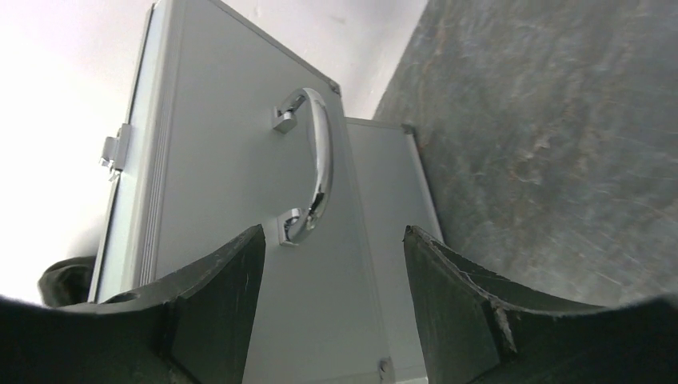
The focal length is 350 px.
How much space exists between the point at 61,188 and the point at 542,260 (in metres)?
0.658

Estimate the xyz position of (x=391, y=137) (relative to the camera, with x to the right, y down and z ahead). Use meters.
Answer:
(0.059, -0.061, 0.379)

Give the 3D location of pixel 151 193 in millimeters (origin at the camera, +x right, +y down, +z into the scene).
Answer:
(-76, 0, 141)

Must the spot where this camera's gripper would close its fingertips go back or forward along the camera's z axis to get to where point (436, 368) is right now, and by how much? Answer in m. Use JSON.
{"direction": "back", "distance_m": 0.048}

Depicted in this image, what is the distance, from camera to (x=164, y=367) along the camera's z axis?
64mm

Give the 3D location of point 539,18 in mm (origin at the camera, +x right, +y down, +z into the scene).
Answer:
(144, -124, 243)

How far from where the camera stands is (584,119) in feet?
0.690

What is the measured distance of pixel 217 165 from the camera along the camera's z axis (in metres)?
0.173

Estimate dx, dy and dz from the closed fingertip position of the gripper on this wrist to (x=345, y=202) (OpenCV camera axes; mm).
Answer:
(8, -10, 98)

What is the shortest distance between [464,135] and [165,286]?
28.5cm

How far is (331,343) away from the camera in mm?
185

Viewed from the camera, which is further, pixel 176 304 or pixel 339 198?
pixel 339 198

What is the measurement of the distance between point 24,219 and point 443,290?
73.7 centimetres

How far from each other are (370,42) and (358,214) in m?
0.274

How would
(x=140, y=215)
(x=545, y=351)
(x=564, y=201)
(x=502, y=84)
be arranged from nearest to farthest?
(x=545, y=351), (x=140, y=215), (x=564, y=201), (x=502, y=84)

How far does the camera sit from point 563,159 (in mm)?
221

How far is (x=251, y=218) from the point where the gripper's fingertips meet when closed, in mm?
52

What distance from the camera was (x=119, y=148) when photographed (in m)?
0.165

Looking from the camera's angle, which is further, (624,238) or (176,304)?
(624,238)

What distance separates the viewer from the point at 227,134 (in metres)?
0.186

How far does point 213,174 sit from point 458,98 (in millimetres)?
243

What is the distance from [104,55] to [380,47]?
0.329 metres

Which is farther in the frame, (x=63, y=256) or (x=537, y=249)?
(x=63, y=256)

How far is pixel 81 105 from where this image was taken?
44.0 centimetres

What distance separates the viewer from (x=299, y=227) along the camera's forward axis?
0.597 feet

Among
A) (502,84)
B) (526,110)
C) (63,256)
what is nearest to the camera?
(526,110)

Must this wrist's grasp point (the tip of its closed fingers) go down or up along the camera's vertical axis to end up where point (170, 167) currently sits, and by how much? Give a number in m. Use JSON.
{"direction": "up", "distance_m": 0.028}
